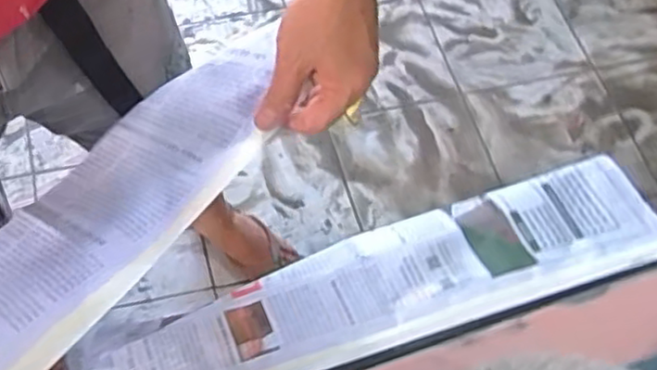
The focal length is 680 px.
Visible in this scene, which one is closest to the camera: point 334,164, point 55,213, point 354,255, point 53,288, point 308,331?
point 53,288

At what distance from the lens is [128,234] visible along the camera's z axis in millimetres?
483

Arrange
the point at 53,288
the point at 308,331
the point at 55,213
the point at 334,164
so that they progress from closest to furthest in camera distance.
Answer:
the point at 53,288
the point at 55,213
the point at 308,331
the point at 334,164

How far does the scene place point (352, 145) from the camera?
4.757ft

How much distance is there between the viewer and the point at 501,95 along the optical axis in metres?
1.589

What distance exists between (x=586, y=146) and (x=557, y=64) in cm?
20.2

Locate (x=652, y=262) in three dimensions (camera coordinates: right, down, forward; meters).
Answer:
(0.278, 0.068, 0.675)

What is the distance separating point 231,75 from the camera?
0.561m

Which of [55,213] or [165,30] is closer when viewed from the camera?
[55,213]

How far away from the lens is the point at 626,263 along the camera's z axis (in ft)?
2.209

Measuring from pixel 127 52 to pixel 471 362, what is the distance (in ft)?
1.317

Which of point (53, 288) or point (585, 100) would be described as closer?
point (53, 288)

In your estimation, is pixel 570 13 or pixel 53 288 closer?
pixel 53 288

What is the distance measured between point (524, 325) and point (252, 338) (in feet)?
0.735

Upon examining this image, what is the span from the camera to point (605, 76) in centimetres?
166.5

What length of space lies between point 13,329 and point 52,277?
1.90 inches

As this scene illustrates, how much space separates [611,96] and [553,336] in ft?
3.776

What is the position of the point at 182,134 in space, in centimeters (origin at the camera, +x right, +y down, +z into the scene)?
(-12.2, -4.1, 54.7)

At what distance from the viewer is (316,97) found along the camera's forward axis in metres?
0.513

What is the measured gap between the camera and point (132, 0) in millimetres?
589

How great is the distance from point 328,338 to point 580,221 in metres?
0.277

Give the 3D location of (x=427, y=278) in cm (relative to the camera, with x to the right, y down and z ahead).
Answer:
(8.3, 8.5, 64.8)

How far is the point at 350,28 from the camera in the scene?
47.7 centimetres
